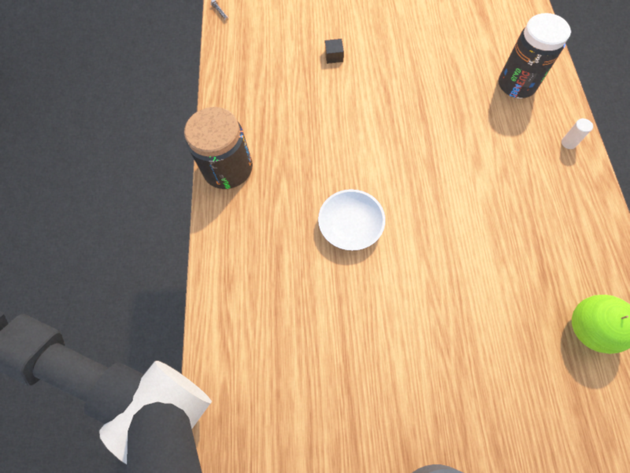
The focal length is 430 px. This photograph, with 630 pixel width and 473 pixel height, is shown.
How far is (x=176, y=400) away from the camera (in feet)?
1.483

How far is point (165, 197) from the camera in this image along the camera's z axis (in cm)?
161.3

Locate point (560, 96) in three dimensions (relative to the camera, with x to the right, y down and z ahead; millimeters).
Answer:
(408, -233, 709)

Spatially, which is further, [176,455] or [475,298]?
[475,298]

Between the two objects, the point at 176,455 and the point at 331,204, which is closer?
the point at 176,455

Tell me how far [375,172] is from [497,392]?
0.351 meters

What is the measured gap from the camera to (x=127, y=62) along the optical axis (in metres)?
1.878

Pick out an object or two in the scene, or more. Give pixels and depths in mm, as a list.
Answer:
- block [334,50]: 732 mm
- jar [534,55]: 625 mm
- bowl [351,219]: 632 mm

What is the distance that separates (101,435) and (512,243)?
569 mm

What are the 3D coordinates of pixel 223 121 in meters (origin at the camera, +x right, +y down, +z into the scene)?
(-0.126, -0.157, 0.584)

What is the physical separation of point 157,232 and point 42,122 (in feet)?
2.453

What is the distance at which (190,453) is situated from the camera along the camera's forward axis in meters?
0.376

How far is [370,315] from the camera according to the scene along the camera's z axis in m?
0.581

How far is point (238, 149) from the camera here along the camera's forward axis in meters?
0.592

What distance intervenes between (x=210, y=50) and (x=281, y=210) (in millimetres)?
355

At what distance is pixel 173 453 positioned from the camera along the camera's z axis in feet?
1.189

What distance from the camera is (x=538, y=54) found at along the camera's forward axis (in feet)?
2.035

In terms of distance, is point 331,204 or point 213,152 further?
point 331,204
